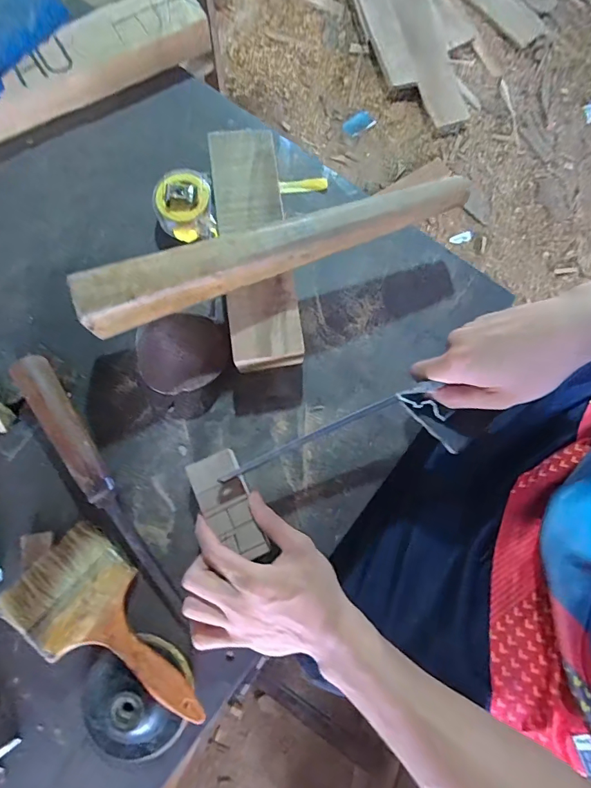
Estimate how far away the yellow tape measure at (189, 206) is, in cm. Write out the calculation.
Edge pixels: (184, 169), (184, 243)
Actual size ≈ 7.8 cm
Apparent size = 243 - 169 = 74 px
Focal length ≈ 420 px
Depth = focal length × actual size / apparent size = 420 × 7.8 / 74 = 44.3 cm
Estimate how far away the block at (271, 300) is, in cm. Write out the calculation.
Edge pixels: (237, 130), (270, 369)
Actual size ≈ 24.2 cm
Apparent size = √((270 - 237)² + (369 - 130)²) = 241 px
Depth = focal length × actual size / apparent size = 420 × 24.2 / 241 = 42.2 cm
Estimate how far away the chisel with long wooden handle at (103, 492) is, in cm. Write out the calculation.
Edge pixels: (24, 357), (183, 628)
Actual size ≈ 28.5 cm
Apparent size = √((183 - 24)² + (628 - 357)²) = 314 px
Depth = focal length × actual size / apparent size = 420 × 28.5 / 314 = 38.1 cm
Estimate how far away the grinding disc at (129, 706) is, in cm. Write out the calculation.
Edge pixels: (139, 633), (139, 762)
Actual size ≈ 10.6 cm
Apparent size = 762 - 633 = 129 px
Depth = focal length × actual size / apparent size = 420 × 10.6 / 129 = 34.5 cm
